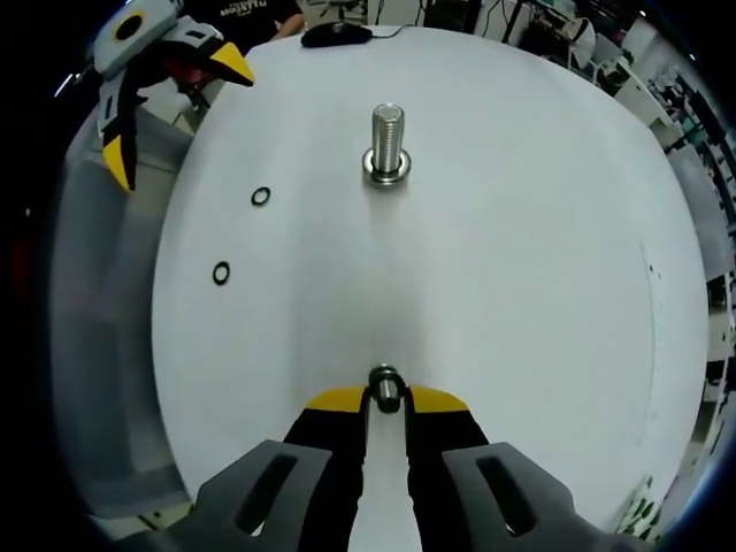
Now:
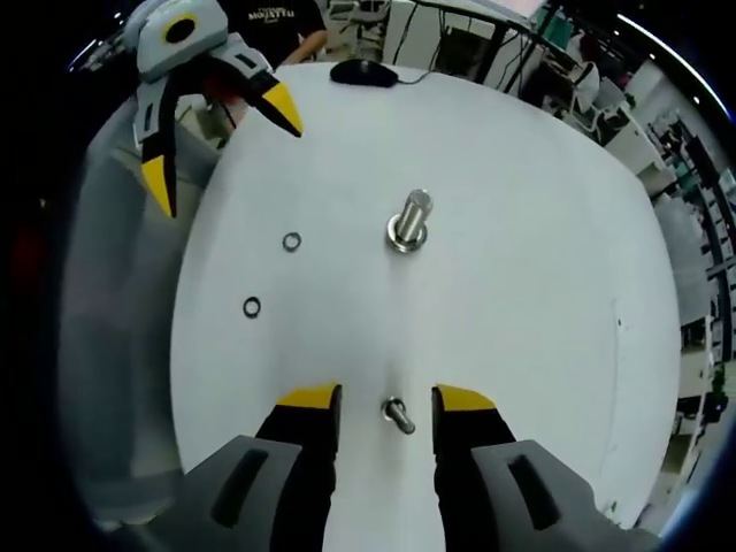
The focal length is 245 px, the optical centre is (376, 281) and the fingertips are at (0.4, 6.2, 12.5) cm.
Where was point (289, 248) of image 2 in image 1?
[258, 204]
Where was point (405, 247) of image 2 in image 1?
[386, 180]
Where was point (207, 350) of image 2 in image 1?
[182, 328]
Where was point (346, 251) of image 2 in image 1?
[320, 196]
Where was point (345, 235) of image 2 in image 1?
[318, 180]
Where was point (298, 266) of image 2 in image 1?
[268, 220]
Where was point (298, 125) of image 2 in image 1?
[249, 75]
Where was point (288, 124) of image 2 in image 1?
[239, 77]
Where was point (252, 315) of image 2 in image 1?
[221, 281]
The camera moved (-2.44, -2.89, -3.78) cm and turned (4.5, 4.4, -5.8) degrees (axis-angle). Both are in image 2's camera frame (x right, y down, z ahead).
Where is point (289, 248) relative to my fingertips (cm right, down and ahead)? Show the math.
Same point in image 1: (258, 204)
Lens distortion: too large to triangulate
Estimated depth ≈ 21.1 cm
Right of the camera ≈ -7.9 cm
Down from the camera ≈ -3.0 cm
Offset = (right, down, depth) - fingertips = (-7.9, -3.0, 21.1) - (0.4, 6.2, 12.5) = (-8.3, -9.2, 8.6) cm
If I closed now, would that point be between the fingertips? no
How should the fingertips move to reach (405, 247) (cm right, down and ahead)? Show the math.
Same point in image 1: (386, 180)
Lens distortion: too large to triangulate
Estimated depth ≈ 20.5 cm
Right of the camera = (x - centre x) × depth / focal length = (405 - 376) × 20.5 / 245 = 2.4 cm
Down from the camera = (y - centre y) × depth / focal length = (247 - 281) × 20.5 / 245 = -2.8 cm
Offset = (right, down, depth) - fingertips = (2.4, -2.8, 20.5) - (0.4, 6.2, 12.5) = (2.0, -9.0, 8.0) cm
If I closed now, would that point be between the fingertips? no
